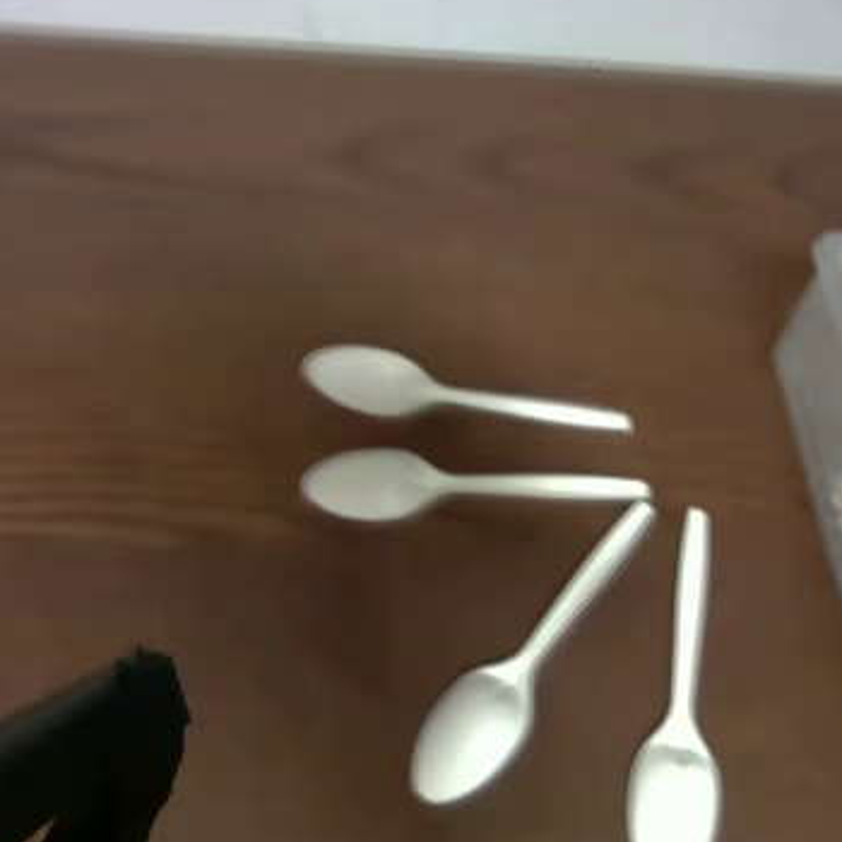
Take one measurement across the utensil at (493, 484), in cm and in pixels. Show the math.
Actual size ≈ 17.1 cm
Endpoints: (301, 484), (645, 484)
Size in pixels = 645 − 301 = 344 px
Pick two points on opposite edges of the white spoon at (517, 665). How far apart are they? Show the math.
Actual size ≈ 14.2 cm
Endpoints: (426, 803), (604, 536)
Size in pixels = √((604 − 426)² + (803 − 536)²) = 321 px
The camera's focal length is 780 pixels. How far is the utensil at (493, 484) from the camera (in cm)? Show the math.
Distance from the camera = focal length × actual size ÷ size in pixels = 780 × 17.1 ÷ 344 = 38.8 cm
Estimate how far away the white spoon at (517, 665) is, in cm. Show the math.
Distance from the camera = focal length × actual size ÷ size in pixels = 780 × 14.2 ÷ 321 = 34.5 cm
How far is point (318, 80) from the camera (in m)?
0.507
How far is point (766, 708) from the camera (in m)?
0.359
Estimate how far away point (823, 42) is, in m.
0.544
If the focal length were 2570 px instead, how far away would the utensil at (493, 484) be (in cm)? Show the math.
Distance from the camera = focal length × actual size ÷ size in pixels = 2570 × 17.1 ÷ 344 = 127.8 cm
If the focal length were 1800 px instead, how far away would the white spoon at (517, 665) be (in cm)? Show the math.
Distance from the camera = focal length × actual size ÷ size in pixels = 1800 × 14.2 ÷ 321 = 79.6 cm
